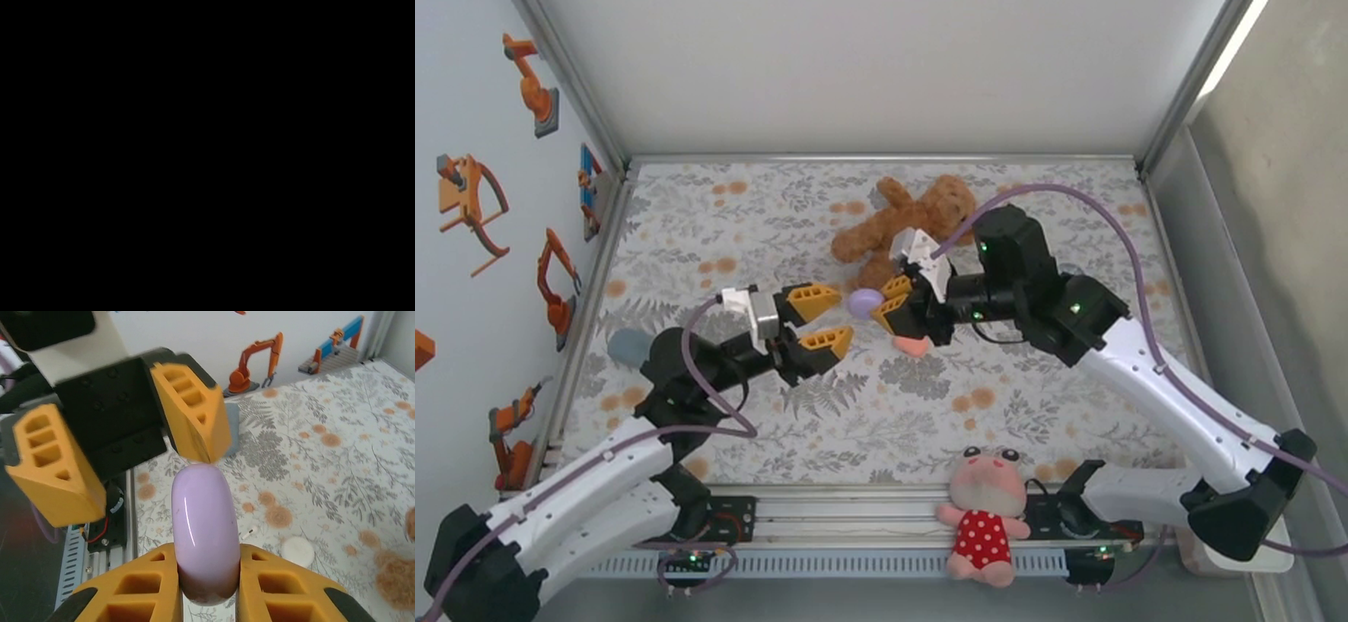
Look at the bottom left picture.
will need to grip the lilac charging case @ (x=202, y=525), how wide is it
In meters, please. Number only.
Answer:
0.019
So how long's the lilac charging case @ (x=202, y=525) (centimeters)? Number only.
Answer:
4.4
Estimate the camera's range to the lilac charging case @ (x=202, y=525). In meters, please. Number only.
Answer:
0.073
